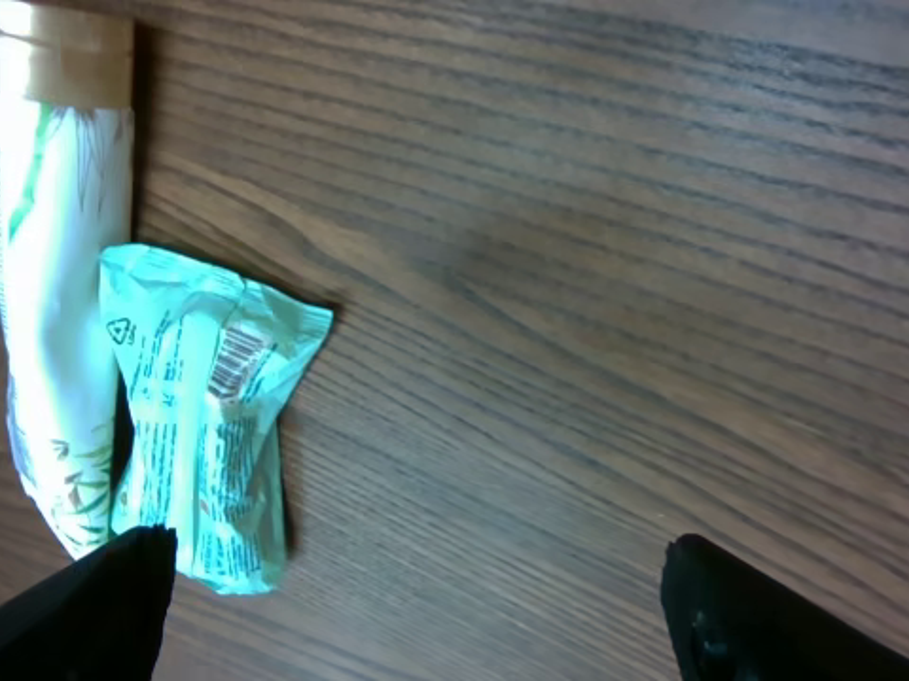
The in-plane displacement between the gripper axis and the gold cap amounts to 105 millimetres left and 73 millimetres up.
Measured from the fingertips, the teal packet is 130 millimetres away.
